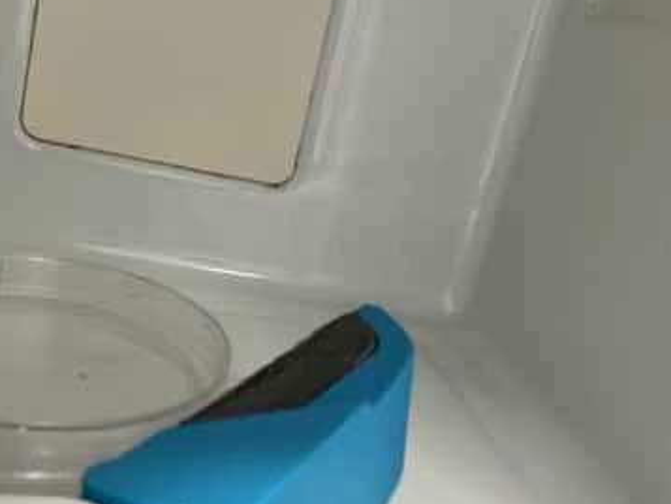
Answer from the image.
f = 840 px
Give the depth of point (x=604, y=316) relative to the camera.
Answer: I'd say 0.258 m.
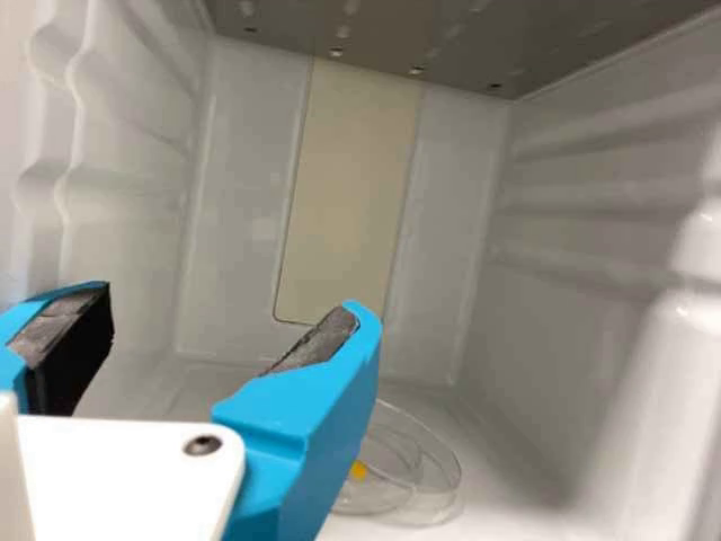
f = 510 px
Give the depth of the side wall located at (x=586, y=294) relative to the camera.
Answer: I'd say 0.307 m.
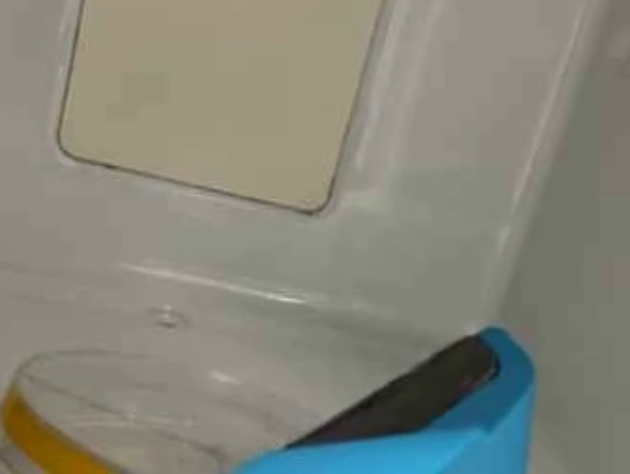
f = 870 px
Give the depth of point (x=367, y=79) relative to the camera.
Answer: I'd say 0.305 m.
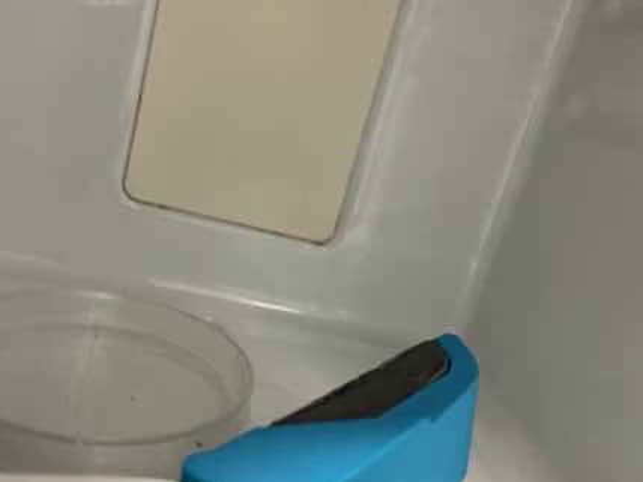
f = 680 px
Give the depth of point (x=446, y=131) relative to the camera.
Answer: I'd say 0.296 m.
